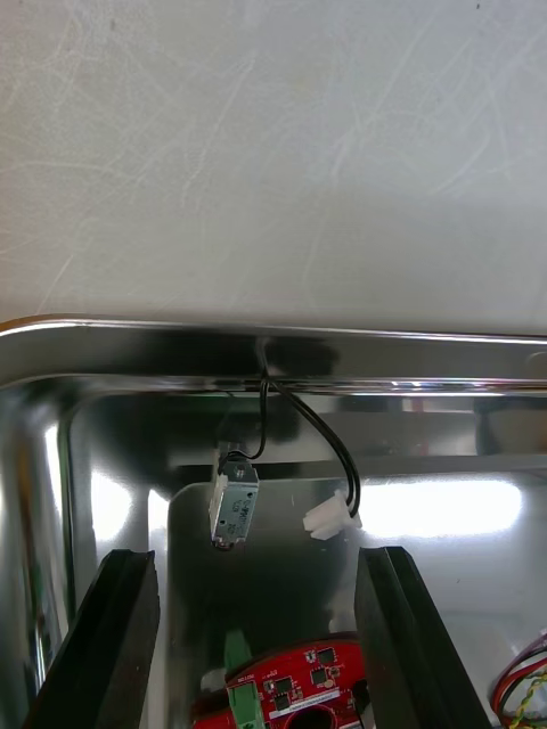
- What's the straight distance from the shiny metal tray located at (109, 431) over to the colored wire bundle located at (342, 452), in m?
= 0.071
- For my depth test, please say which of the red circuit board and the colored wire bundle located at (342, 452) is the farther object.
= red circuit board
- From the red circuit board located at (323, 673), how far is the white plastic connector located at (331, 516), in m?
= 0.069
